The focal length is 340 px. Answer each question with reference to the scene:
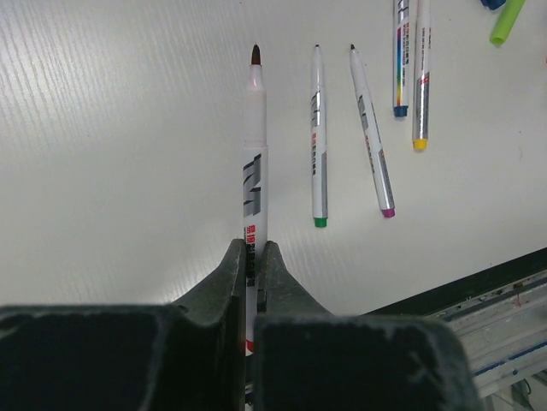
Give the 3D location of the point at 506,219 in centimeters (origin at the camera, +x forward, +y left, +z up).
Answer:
(30.1, -21.2, -1.1)

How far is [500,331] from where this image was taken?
0.313m

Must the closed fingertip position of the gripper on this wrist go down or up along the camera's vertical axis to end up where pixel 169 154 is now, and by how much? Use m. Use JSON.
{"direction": "up", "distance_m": 0.054}

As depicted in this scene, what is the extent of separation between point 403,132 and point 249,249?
0.618 feet

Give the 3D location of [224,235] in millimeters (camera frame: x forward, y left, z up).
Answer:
(237, 34, -19)

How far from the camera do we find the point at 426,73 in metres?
0.254

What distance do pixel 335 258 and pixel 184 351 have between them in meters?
0.229

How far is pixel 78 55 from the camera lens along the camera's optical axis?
201 millimetres

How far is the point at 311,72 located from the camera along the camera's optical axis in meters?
0.238

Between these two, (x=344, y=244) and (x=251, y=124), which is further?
(x=344, y=244)

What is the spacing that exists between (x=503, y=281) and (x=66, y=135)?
0.384 metres

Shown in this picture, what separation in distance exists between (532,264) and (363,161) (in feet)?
0.698

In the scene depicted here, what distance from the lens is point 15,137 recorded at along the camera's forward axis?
199 mm

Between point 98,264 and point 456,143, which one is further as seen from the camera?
point 456,143

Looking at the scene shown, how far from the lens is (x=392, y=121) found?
259 millimetres

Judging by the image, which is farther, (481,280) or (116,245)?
(481,280)

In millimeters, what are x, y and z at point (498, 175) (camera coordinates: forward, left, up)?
(292, -199, 28)

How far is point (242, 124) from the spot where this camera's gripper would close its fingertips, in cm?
11.4

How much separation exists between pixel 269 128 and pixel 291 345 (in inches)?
8.45

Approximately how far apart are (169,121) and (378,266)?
0.193 metres

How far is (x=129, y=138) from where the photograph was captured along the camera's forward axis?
214 mm

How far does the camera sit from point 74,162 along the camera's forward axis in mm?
208

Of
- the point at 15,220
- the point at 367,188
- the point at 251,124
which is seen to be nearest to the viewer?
the point at 251,124

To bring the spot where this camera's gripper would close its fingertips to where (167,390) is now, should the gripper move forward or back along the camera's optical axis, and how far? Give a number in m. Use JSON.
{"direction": "back", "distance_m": 0.113}

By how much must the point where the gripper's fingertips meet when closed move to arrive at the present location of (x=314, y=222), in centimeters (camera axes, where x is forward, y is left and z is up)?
(10.4, -3.0, 0.8)

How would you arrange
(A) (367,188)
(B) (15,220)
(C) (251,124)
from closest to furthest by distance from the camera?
(C) (251,124)
(B) (15,220)
(A) (367,188)

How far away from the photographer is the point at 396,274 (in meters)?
0.278
